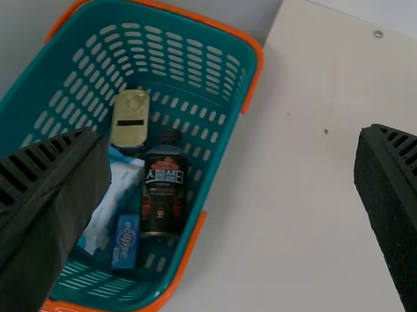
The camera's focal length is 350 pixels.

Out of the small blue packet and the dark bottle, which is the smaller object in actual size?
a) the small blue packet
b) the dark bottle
a
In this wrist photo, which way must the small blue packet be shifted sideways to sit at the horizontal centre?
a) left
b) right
b
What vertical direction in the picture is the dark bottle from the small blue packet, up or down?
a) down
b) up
b
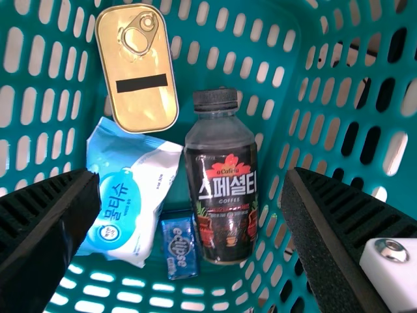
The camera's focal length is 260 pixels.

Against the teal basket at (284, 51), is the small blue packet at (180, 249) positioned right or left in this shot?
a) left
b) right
a
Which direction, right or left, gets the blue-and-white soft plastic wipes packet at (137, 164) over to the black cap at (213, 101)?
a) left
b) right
b
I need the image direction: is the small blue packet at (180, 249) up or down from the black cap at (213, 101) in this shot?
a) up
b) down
b
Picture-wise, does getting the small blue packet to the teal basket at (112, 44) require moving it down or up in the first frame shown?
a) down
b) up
b
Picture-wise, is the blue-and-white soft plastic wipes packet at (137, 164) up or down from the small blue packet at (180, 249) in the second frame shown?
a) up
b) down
a
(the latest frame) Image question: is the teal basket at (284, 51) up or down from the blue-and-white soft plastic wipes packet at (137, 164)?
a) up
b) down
a
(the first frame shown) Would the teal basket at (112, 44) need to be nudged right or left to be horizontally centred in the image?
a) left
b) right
b
